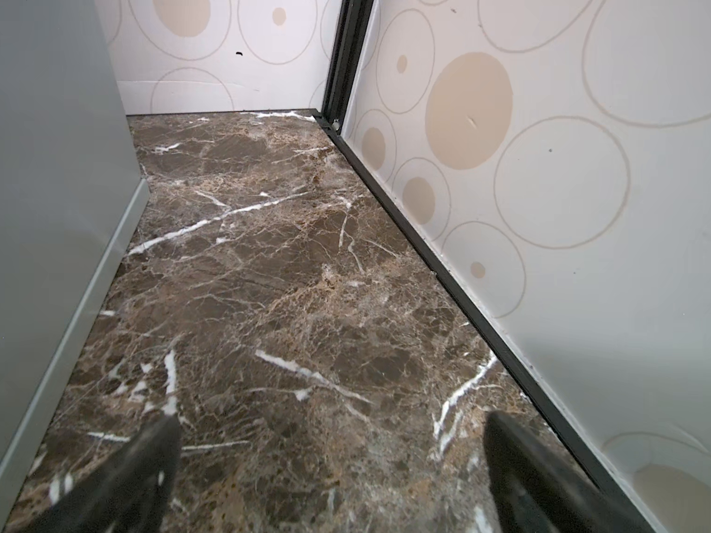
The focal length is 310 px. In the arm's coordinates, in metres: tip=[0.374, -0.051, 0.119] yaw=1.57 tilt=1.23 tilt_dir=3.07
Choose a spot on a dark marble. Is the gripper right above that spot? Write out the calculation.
Dark marble: pixel (274, 292)
Going straight down, the gripper lands at: (290, 491)
Error right in the image: about -0.023 m
Error up in the image: about 0.122 m
Image right, in the arm's axes = (cos(yaw), sin(yaw)) = (cos(1.57), sin(1.57)) = (0.001, 1.000)
Image up, in the arm's axes = (-sin(yaw), cos(yaw)) = (-1.000, 0.001)
Move = error right * image right + error up * image up = -0.023 * (0.001, 1.000) + 0.122 * (-1.000, 0.001) = (-0.122, -0.023) m
Goal = tip + move = (0.374, -0.051) + (-0.122, -0.023) = (0.252, -0.074) m
Distance to move = sqrt((-0.122)^2 + (-0.023)^2) = 0.124 m
Lined up (within 0.02 m)? 0.124 >= 0.02, so no
